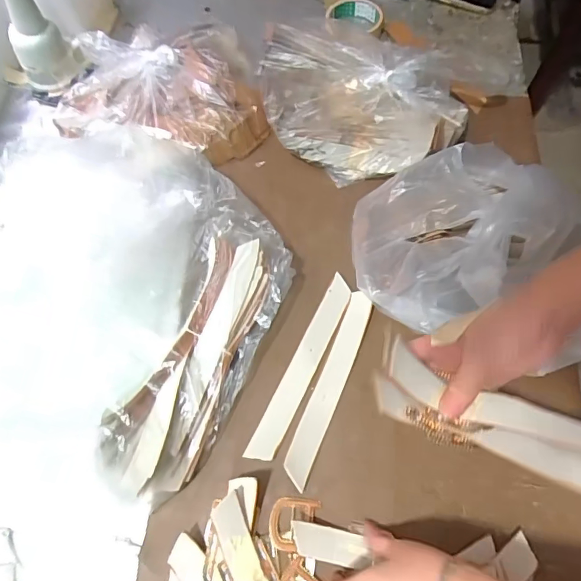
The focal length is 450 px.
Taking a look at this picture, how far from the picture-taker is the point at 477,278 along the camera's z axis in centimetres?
42.1

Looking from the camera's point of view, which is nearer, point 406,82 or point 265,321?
point 265,321

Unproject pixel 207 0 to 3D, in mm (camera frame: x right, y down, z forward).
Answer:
(-143, -502, 786)

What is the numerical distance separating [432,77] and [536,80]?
98.7cm

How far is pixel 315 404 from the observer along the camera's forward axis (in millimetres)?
508

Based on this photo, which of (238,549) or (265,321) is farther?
(265,321)

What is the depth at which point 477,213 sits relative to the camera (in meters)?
0.472

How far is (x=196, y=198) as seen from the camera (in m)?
0.547

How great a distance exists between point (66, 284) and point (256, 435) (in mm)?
278

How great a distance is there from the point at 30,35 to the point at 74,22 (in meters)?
0.077

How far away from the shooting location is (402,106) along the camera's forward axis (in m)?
0.615

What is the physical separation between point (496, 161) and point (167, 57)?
0.461m

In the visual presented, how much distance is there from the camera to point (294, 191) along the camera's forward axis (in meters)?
0.625

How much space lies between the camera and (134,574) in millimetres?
439

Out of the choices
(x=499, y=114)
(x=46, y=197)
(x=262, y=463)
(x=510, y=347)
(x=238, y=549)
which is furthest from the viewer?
(x=499, y=114)

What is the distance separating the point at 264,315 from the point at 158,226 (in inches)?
6.60

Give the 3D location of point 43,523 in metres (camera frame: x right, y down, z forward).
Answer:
(-0.250, 0.235, 0.459)

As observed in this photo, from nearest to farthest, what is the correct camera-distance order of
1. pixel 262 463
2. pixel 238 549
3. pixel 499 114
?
pixel 238 549
pixel 262 463
pixel 499 114

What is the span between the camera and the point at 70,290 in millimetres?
522

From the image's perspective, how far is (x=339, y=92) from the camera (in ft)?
2.028

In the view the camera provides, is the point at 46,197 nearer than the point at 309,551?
No

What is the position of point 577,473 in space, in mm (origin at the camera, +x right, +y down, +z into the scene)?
(223, 143, 354)

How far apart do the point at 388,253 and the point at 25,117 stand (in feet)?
1.923
